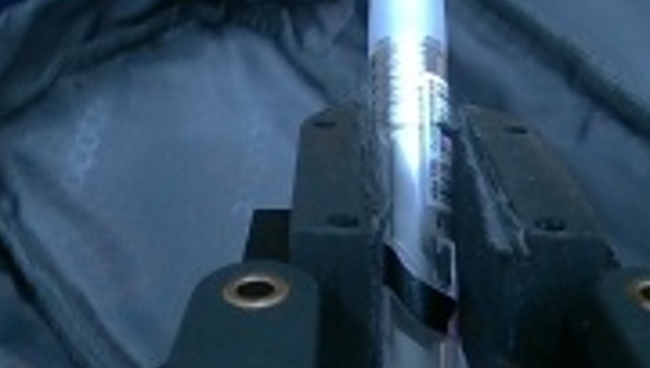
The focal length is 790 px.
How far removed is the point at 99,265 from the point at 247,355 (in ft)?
0.395

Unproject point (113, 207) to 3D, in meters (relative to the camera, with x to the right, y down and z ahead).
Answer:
(-0.049, 0.005, 0.184)

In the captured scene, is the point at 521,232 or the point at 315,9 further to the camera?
the point at 315,9

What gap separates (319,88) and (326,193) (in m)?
0.128

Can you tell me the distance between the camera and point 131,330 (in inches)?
6.64

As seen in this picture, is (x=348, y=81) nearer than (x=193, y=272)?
No

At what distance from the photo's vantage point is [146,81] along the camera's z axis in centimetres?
20.5

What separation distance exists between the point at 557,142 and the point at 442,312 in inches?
3.70

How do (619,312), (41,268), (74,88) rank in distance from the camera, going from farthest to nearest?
(74,88)
(41,268)
(619,312)

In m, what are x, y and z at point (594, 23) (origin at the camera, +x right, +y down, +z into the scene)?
(0.066, -0.039, 0.188)

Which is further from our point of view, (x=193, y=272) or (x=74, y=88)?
(x=74, y=88)

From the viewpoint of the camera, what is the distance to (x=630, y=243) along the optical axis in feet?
0.561

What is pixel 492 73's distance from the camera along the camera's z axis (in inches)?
7.22

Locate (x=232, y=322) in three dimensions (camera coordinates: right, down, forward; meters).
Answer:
(-0.008, 0.012, 0.068)

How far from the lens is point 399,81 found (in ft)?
0.351

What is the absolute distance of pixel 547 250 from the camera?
0.075 m

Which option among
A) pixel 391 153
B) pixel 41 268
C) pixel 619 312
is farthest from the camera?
pixel 41 268

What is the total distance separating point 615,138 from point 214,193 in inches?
3.65

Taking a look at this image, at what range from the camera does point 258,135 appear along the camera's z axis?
199 mm

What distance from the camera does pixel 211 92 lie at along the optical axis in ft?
0.674

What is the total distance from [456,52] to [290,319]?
13.3cm

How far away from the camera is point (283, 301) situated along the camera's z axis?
0.231 ft

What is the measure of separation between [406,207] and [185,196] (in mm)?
100
